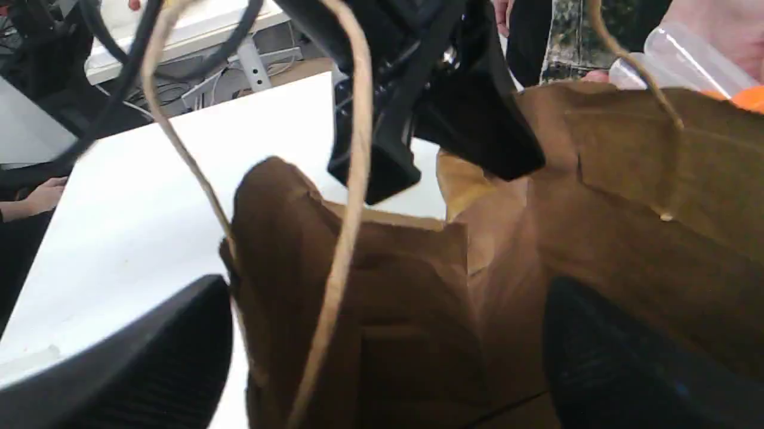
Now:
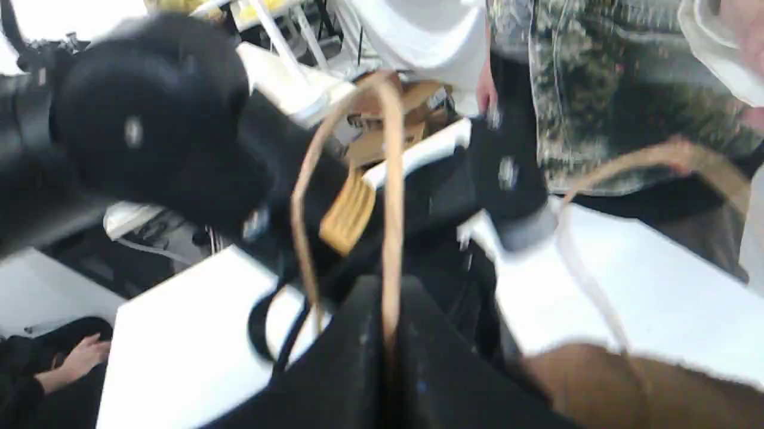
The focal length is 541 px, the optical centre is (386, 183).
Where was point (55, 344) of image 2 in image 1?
[21, 181]
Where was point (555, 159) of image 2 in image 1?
[562, 67]
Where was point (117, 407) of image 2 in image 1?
[63, 233]
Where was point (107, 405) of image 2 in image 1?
[53, 229]
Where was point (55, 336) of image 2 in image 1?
[21, 173]
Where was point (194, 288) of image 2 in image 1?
[164, 139]
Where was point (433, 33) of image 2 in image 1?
out of view
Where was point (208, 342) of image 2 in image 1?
[167, 189]
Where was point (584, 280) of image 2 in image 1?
hidden
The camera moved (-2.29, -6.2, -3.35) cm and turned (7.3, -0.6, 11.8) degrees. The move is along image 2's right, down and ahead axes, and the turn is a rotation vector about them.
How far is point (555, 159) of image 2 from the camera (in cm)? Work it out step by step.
Same point in image 1: (562, 67)
Lens distortion: small
Without the rotation = (562, 67) rotated by (-7.3, 0.6, -11.8) degrees = (544, 104)
Shift in y = 104 - 159 = -55 px
Pixels from centre = 104 - 183 = -79 px
Depth = (focal length * move down - pixels from centre * move ahead) / shift = (541 * (-6.2) - (-79) * (-3.35)) / (-55) = (-3354.2 - 264.65) / (-55) = -3618.85 / (-55) = 65.8 cm
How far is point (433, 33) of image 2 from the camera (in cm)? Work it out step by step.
Same point in image 1: out of view, so can't triangulate
Depth: about 248.4 cm
